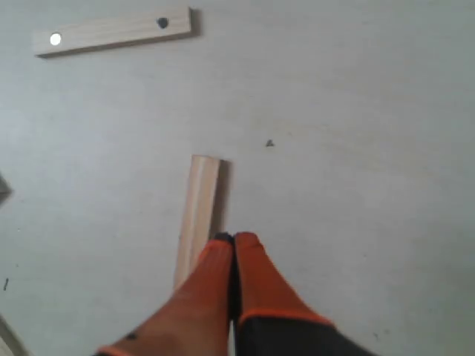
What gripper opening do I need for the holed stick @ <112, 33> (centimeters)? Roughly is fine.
2 cm
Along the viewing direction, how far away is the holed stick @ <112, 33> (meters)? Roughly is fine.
0.24 m
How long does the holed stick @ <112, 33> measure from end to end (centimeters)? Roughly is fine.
11 cm
